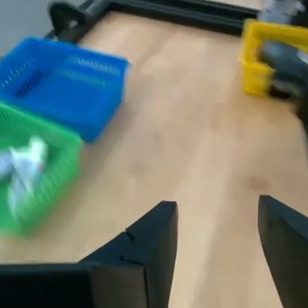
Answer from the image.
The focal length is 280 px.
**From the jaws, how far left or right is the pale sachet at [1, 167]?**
Laterally, the pale sachet at [1, 167] lies away from the gripper tips by 21.1 centimetres left.

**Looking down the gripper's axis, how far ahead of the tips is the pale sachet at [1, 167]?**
For the fingertips to be even with the pale sachet at [1, 167], the arm must advance 17.2 centimetres.

